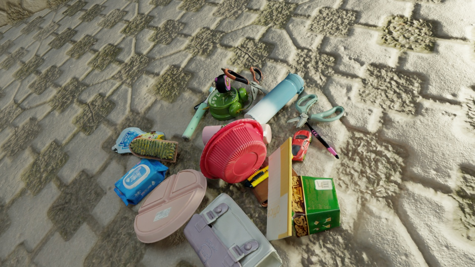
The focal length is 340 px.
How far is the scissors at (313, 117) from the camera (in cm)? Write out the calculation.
Opposite edges: (287, 121), (345, 110)
True span parallel to the image plane ≈ 16.8 cm
Span in pixels = √((345 − 287)² + (121 − 110)²) = 59 px
Distance = focal length × true span ÷ span in pixels = 340 × 16.8 ÷ 59 = 96.8 cm
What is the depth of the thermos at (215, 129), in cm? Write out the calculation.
Opposite edges: (202, 134), (271, 134)
True span parallel to the image plane ≈ 20.1 cm
Span in pixels = 271 − 202 = 69 px
Distance = focal length × true span ÷ span in pixels = 340 × 20.1 ÷ 69 = 99.0 cm
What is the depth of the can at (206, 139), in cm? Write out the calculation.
Opposite edges: (213, 125), (208, 178)
True span parallel to the image plane ≈ 14.4 cm
Span in pixels = √((213 − 208)² + (178 − 125)²) = 53 px
Distance = focal length × true span ÷ span in pixels = 340 × 14.4 ÷ 53 = 92.4 cm
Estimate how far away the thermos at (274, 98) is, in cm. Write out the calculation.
Opposite edges: (254, 119), (301, 77)
True span parallel to the image plane ≈ 19.4 cm
Span in pixels = √((301 − 254)² + (119 − 77)²) = 63 px
Distance = focal length × true span ÷ span in pixels = 340 × 19.4 ÷ 63 = 104.7 cm
